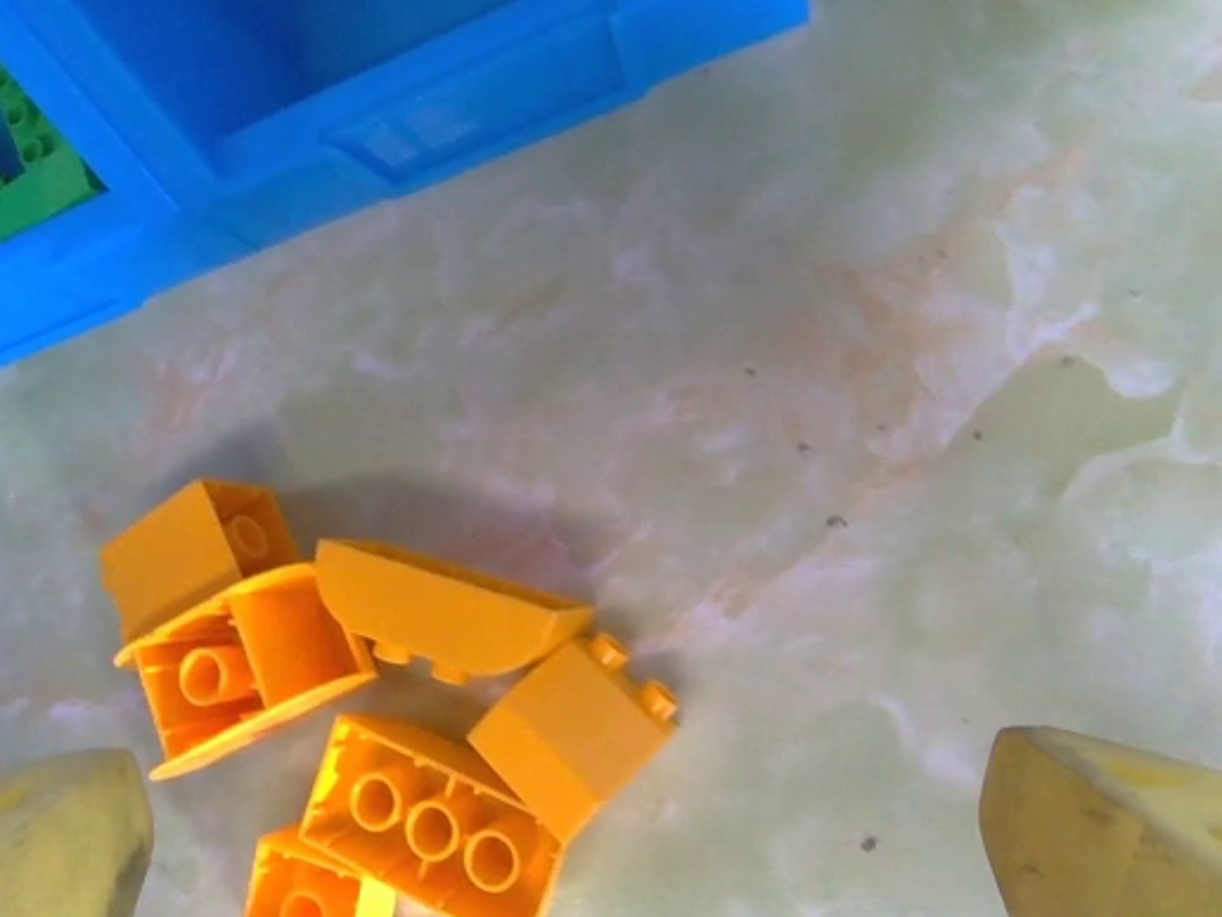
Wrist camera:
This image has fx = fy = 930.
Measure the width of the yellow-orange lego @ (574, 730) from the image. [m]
Roughly 0.036 m

